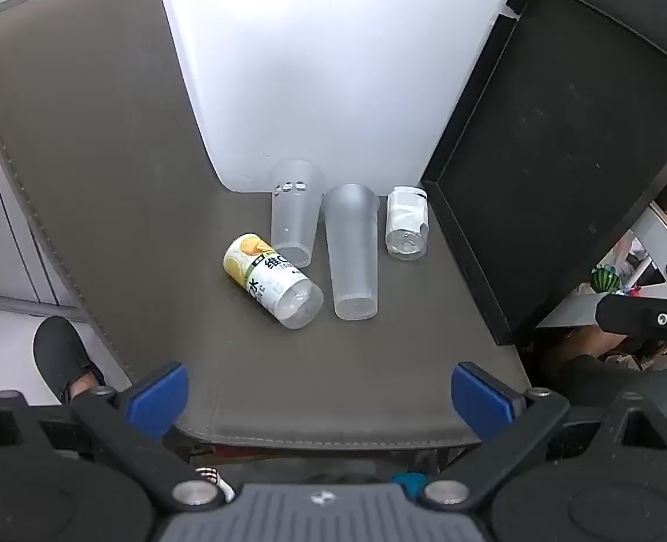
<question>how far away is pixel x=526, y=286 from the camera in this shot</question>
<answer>The distance from the camera to pixel x=526, y=286 is 0.530 m.</answer>
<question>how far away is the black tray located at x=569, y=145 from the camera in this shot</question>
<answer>The distance from the camera to the black tray located at x=569, y=145 is 0.458 m.</answer>
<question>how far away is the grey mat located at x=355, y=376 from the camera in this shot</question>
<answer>The distance from the camera to the grey mat located at x=355, y=376 is 0.476 m.</answer>
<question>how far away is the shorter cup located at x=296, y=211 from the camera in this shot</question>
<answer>The distance from the camera to the shorter cup located at x=296, y=211 is 0.571 m.</answer>
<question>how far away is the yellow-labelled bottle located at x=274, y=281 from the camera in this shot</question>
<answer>The distance from the camera to the yellow-labelled bottle located at x=274, y=281 is 0.488 m.</answer>
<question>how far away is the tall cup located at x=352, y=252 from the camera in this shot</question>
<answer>The distance from the camera to the tall cup located at x=352, y=252 is 0.542 m.</answer>
